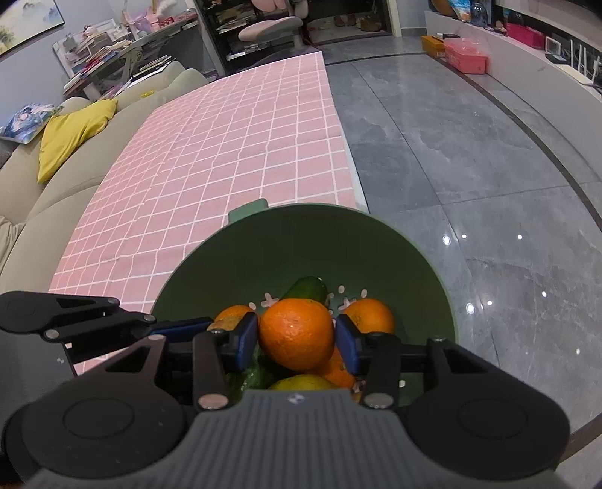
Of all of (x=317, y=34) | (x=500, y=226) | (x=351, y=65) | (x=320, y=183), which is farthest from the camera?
(x=317, y=34)

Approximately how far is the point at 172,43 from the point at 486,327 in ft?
9.90

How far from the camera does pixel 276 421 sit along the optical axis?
50 mm

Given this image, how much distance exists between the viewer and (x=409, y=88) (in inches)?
49.42

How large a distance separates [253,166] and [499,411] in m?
0.41

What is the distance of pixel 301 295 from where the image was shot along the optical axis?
0.21m

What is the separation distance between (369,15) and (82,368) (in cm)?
377.8

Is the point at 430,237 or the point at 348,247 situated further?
the point at 430,237

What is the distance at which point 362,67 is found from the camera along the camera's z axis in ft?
5.16

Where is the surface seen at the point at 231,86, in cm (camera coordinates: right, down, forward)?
(-19.2, -47.6, 68.8)

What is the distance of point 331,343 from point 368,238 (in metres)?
0.08

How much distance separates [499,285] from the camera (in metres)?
0.58

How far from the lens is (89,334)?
0.351 ft

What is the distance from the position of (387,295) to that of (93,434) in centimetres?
19.5

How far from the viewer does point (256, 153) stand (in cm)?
41.6

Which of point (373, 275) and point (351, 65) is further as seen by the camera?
point (351, 65)

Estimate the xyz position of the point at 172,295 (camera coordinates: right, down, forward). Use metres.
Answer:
(-0.095, 0.032, 0.196)

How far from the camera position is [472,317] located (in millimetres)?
570

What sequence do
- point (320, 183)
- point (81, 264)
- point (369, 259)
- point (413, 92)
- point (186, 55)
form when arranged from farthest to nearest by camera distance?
point (186, 55) → point (413, 92) → point (81, 264) → point (320, 183) → point (369, 259)

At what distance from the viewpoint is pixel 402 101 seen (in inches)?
46.49

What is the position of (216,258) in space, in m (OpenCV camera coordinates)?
(-0.065, 0.004, 0.214)

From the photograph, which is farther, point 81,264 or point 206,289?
point 81,264

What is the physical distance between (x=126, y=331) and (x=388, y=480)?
0.14 m
